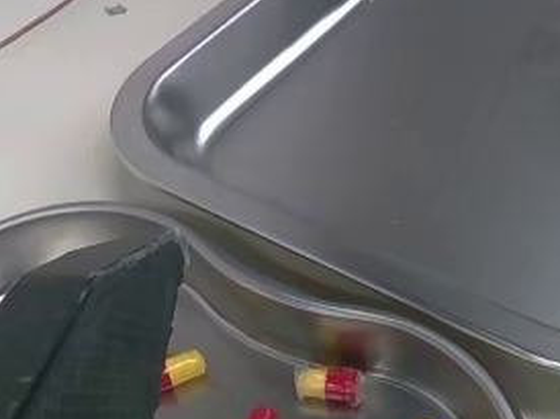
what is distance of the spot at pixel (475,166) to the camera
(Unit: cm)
27.2 cm
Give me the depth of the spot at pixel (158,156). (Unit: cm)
25.7 cm
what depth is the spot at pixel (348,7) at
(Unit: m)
0.346 m
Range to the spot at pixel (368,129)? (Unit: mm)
290 mm
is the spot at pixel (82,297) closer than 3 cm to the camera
nope
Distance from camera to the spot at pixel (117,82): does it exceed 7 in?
yep
